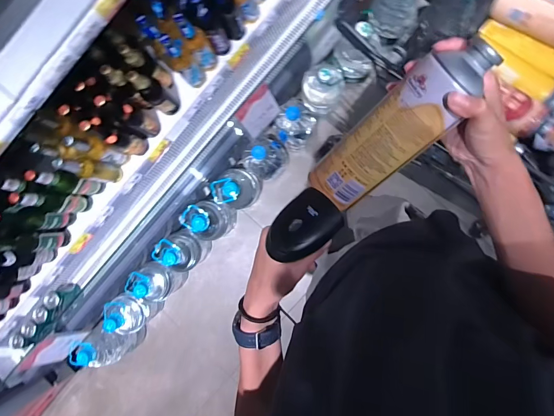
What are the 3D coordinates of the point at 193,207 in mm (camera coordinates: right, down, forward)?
(-324, -3, 1310)

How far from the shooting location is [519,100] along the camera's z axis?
759 millimetres

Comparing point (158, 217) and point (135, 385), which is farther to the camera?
point (135, 385)

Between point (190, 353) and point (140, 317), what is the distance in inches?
13.70

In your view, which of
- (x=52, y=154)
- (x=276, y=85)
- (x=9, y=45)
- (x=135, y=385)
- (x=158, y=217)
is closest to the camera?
(x=9, y=45)

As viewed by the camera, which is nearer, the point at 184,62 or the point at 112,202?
the point at 184,62

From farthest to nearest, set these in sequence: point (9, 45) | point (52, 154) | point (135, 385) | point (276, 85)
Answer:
point (135, 385) → point (276, 85) → point (52, 154) → point (9, 45)

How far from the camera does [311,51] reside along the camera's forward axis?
1.21 metres

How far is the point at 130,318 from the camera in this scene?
1386mm

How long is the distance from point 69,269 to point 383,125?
4.392 ft

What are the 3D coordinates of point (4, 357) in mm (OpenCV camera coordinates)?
(-1054, 578, 1313)

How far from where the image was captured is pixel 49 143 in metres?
1.02

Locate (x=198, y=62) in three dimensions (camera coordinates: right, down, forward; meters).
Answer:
(-0.249, -0.459, 1.071)

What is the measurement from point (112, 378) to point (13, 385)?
0.47m

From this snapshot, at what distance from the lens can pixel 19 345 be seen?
1.27 metres

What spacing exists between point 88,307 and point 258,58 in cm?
116.0

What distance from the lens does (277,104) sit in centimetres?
127.9

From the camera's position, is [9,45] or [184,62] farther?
[184,62]

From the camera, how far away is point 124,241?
52.33 inches

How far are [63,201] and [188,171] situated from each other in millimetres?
417

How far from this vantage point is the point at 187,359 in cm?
163.9

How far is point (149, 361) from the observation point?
1639mm

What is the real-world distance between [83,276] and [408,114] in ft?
4.42
